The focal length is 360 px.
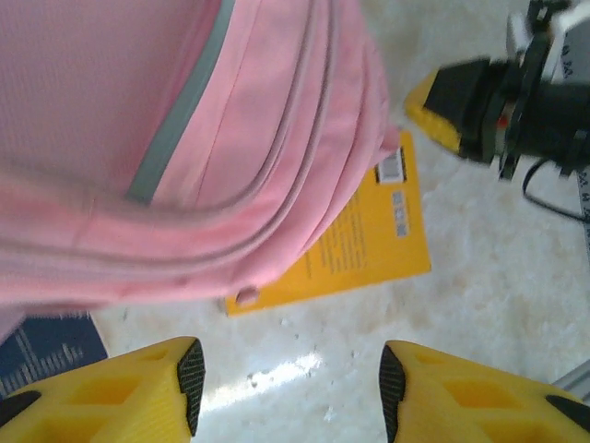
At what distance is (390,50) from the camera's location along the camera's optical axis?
37.2cm

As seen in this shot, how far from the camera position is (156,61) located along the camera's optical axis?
0.498 feet

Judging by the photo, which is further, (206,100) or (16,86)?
(206,100)

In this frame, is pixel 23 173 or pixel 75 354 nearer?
pixel 23 173

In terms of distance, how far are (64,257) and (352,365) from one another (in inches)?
10.63

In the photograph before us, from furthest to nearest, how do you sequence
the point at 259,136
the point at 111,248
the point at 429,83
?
the point at 429,83 > the point at 259,136 > the point at 111,248

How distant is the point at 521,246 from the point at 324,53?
1.306 feet

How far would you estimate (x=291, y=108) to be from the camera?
18.4 centimetres

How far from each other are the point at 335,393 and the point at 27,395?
12.07 inches

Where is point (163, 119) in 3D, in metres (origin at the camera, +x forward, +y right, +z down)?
(0.151, -0.052, -0.044)

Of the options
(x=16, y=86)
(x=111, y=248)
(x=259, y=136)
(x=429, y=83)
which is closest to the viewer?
(x=16, y=86)

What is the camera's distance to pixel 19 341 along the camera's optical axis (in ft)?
0.715

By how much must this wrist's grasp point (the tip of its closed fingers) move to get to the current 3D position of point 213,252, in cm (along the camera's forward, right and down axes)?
(8.5, -3.8, -2.1)

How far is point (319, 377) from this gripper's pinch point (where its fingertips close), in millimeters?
253

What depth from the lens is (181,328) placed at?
0.895 feet

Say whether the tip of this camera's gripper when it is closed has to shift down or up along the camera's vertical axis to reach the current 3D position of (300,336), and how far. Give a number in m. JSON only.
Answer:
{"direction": "down", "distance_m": 0.063}

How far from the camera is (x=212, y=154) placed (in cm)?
17.5

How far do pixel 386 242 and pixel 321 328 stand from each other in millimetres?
99

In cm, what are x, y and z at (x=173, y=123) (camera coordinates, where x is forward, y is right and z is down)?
(14.9, -4.8, -4.2)

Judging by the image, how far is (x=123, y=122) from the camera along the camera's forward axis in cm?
15.0

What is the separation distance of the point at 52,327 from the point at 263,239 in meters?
0.150

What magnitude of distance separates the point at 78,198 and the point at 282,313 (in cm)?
20.3

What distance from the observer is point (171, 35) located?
154 mm

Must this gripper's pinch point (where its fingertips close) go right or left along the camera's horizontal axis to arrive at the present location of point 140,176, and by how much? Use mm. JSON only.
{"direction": "left", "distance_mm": 62}

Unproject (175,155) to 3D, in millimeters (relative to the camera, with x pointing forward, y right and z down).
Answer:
(161, -50, -31)

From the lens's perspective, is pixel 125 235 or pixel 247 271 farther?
pixel 247 271

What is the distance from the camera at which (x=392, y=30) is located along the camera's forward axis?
37.4cm
